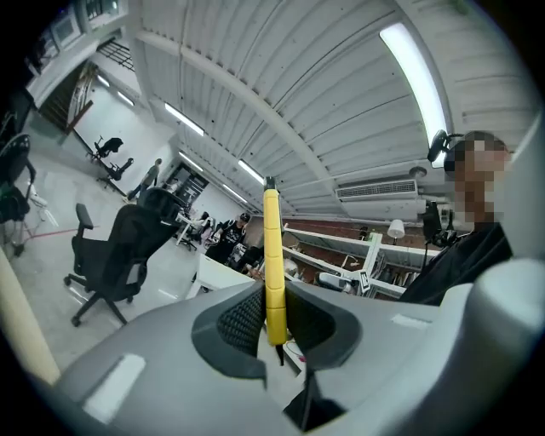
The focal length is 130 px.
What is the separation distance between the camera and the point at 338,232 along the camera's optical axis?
8.352ft

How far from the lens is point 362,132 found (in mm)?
1210

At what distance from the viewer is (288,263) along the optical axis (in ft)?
7.387

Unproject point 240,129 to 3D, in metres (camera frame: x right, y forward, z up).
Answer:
(-0.640, 2.287, 1.773)

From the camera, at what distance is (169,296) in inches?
48.20

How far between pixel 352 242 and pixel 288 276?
1.173 meters

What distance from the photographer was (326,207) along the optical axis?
316.4cm

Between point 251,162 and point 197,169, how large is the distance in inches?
113.76

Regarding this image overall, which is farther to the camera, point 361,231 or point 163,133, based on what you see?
point 163,133

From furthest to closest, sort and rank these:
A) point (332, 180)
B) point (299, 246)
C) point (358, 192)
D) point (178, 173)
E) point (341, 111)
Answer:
point (178, 173)
point (299, 246)
point (332, 180)
point (358, 192)
point (341, 111)

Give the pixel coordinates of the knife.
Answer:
[271, 248]

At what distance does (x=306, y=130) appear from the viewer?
1649mm

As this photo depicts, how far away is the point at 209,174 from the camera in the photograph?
4670mm

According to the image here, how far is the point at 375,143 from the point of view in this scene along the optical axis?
1.219 meters

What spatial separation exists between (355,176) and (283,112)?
1507 millimetres

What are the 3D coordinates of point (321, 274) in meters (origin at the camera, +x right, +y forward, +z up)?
(0.121, 0.290, -0.142)

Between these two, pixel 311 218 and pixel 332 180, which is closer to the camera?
pixel 332 180

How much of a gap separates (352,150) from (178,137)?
554.5 centimetres
